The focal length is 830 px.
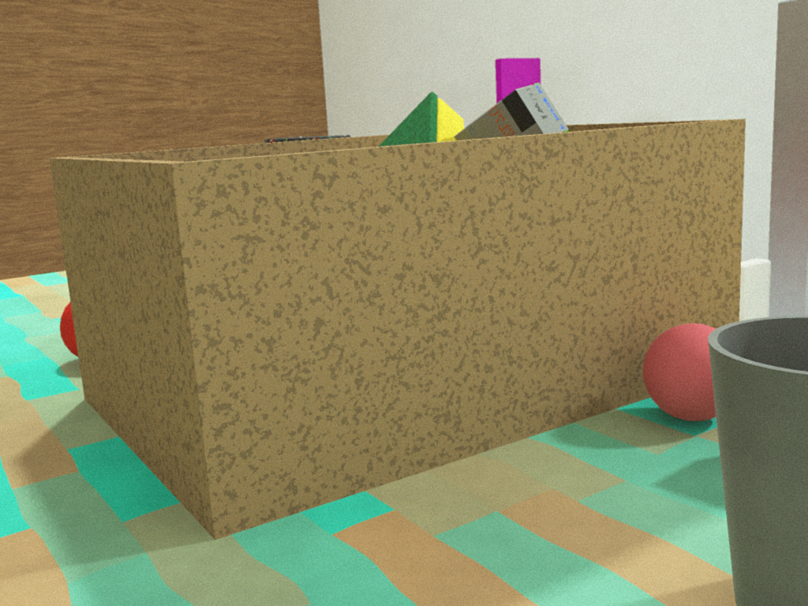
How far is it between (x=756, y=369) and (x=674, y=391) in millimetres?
209

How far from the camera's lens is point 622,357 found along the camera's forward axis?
0.513 m

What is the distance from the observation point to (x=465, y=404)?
0.450m

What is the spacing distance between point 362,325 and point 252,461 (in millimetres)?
83

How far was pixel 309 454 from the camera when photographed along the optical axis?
40.2 centimetres

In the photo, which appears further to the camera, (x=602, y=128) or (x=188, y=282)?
(x=602, y=128)

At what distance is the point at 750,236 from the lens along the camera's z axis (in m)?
3.527

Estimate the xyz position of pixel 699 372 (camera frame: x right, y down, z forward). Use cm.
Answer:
(16.3, 3.9, 46.1)

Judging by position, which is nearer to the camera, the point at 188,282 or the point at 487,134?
the point at 188,282

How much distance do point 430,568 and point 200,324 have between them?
0.142 meters

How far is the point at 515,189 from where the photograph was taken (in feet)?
1.465

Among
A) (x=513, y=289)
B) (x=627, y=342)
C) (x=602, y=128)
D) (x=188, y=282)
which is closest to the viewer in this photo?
(x=188, y=282)

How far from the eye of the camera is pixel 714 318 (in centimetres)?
55.7

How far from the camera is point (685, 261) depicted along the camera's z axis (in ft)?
1.744

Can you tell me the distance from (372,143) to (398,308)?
0.971 feet

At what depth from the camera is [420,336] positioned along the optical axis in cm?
42.7

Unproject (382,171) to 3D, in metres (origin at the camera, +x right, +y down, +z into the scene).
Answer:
(-0.010, -0.063, 0.400)
